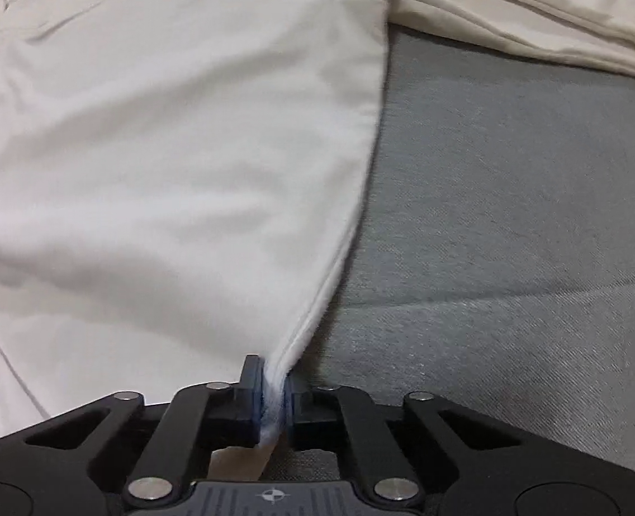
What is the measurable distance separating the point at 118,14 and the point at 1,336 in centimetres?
23.0

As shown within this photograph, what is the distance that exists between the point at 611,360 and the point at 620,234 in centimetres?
6.3

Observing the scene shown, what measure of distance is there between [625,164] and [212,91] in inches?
9.00

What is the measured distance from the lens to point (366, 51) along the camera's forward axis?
0.647ft

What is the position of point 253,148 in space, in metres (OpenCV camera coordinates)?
(-0.030, -0.052, 0.192)

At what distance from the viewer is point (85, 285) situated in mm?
180

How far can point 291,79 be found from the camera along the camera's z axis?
0.201 meters

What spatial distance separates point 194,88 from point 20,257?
0.130m

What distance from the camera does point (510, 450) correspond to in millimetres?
64

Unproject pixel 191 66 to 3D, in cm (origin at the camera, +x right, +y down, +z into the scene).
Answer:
(-6.8, -10.7, 20.9)

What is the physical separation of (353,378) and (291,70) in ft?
0.502

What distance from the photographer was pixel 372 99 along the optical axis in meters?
0.194

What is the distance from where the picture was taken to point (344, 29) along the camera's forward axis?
0.660 ft

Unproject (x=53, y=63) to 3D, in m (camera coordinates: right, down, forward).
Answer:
(-0.181, -0.140, 0.229)

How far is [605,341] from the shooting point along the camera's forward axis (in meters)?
0.159

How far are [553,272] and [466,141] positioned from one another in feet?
0.243

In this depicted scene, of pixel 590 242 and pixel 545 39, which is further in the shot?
pixel 545 39

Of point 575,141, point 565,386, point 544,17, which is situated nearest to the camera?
point 565,386

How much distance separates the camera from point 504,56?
20.4cm

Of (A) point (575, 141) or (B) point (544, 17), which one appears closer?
(A) point (575, 141)

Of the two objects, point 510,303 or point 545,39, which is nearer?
point 510,303

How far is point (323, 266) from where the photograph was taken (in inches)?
6.85

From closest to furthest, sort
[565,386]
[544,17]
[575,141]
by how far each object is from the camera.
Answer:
[565,386] → [575,141] → [544,17]
